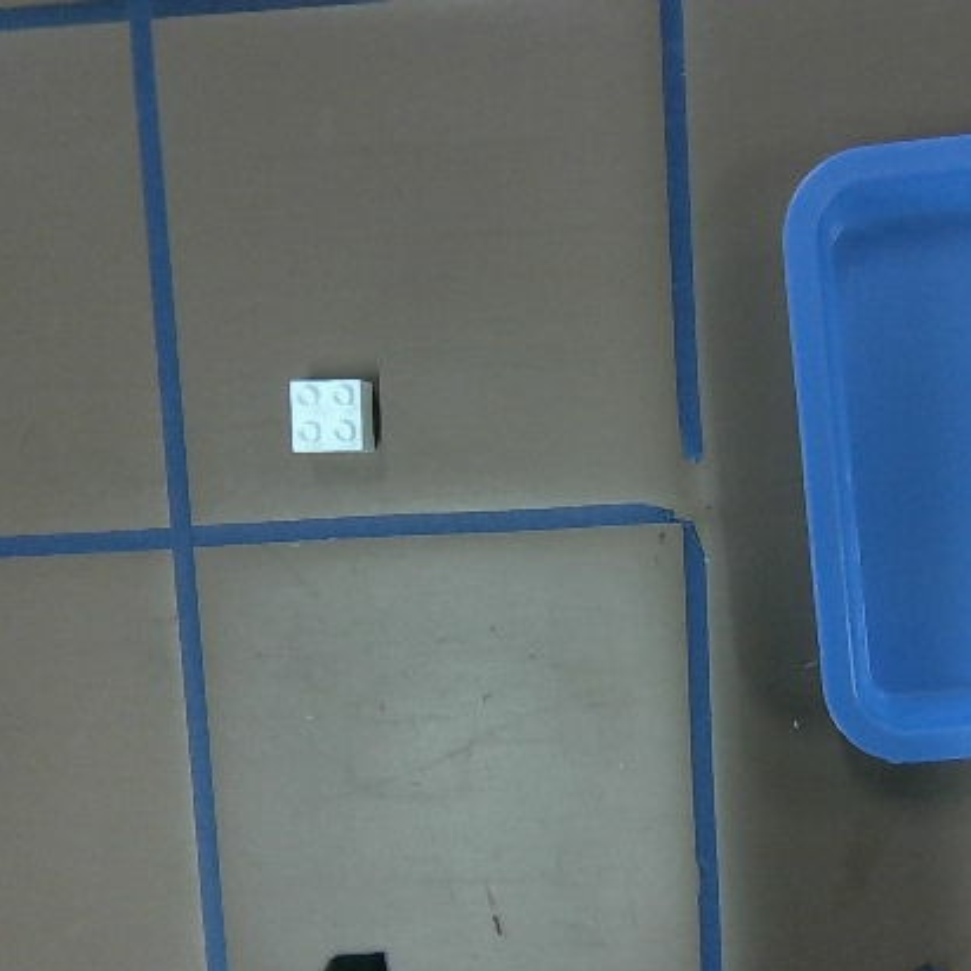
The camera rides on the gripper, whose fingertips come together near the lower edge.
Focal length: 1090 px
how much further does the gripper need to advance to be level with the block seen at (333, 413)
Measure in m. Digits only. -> 0.348
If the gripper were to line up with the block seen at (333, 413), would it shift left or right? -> left
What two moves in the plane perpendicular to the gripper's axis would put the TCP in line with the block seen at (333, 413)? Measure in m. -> left 0.157; up 0.090
